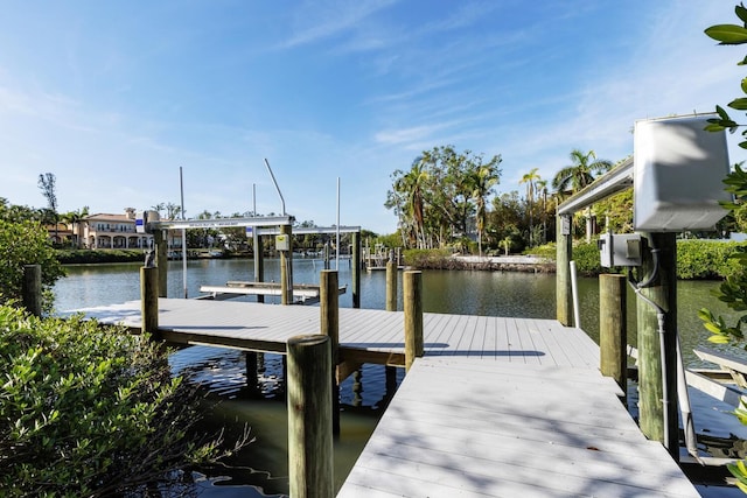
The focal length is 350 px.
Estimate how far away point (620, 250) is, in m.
2.787
